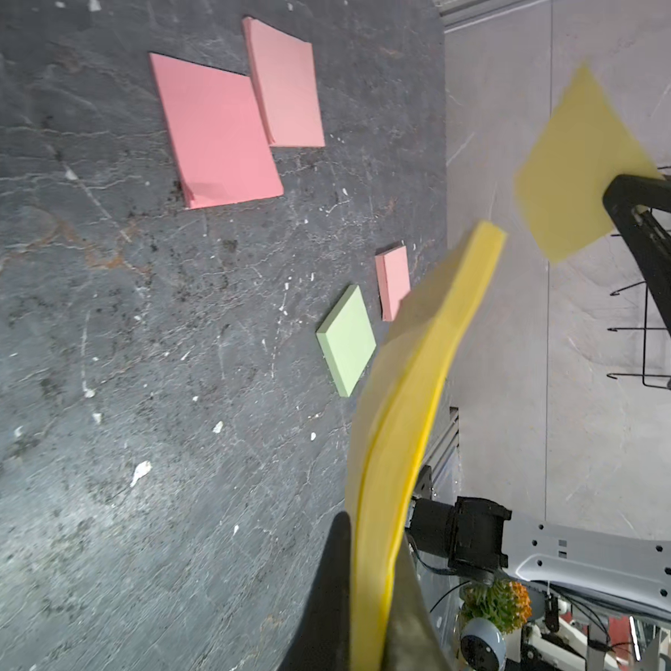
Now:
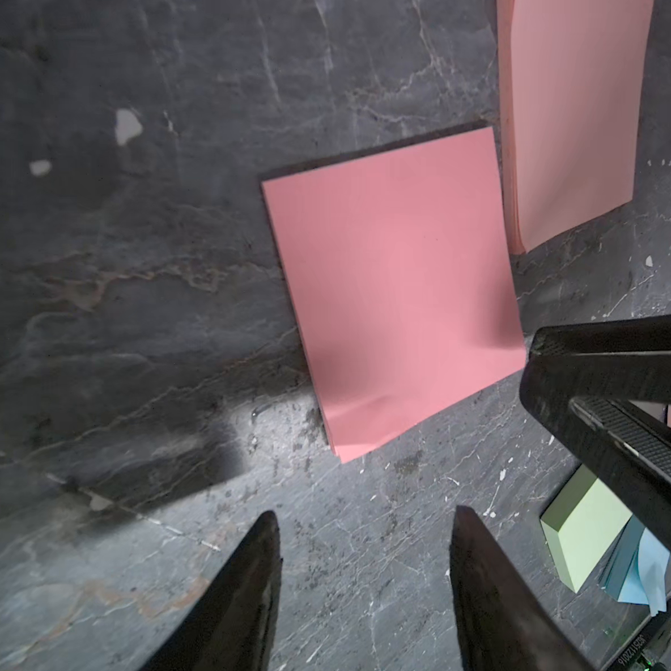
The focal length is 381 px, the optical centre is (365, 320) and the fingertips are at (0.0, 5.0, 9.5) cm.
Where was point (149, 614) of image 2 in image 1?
[91, 262]
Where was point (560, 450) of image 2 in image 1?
[319, 288]
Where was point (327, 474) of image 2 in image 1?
[186, 225]
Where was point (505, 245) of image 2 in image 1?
[264, 134]
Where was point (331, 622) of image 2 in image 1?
[195, 336]
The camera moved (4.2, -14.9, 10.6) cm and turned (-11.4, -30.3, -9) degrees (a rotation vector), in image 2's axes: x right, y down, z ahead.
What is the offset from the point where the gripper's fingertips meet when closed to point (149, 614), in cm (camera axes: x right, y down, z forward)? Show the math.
Match in image 1: (91, 262)
Lens distortion: small
With the camera's turn undone = (91, 262) rotated by (11.4, 30.3, 9) degrees = (337, 176)
Parallax in y = 176 - 614 = -438 px
Pixels from centre = 176 - 320 = -144 px
Depth = (focal length * move down - pixels from centre * move ahead) / parallax = (381 * (-14.9) - (-144) * 10.6) / (-438) = (-5676.9 - (-1526.4)) / (-438) = -4150.5 / (-438) = 9.5 cm
Right of the camera ≈ -5.4 cm
Down from the camera ≈ 6.8 cm
From the fingertips = (right, down, depth) - fingertips = (-5.4, 6.8, 9.5) - (0.0, 5.0, 9.5) = (-5.4, 1.8, 0.0) cm
Would the fingertips close on that exact spot? no
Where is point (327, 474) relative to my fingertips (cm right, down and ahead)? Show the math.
Match in image 1: (186, 225)
Lens distortion: small
With the camera's turn undone = (186, 225) rotated by (11.4, 30.3, 9) degrees = (417, 139)
Parallax in y = 139 - 474 = -335 px
Pixels from centre = 139 - 320 = -181 px
Depth = (focal length * move down - pixels from centre * move ahead) / parallax = (381 * (-14.9) - (-181) * 10.6) / (-335) = (-5676.9 - (-1918.6)) / (-335) = -3758.3 / (-335) = 11.2 cm
Right of the camera ≈ -1.1 cm
Down from the camera ≈ 4.2 cm
From the fingertips = (right, down, depth) - fingertips = (-1.1, 4.2, 11.2) - (0.0, 5.0, 9.5) = (-1.1, -0.8, 1.7) cm
Would the fingertips close on that exact spot? no
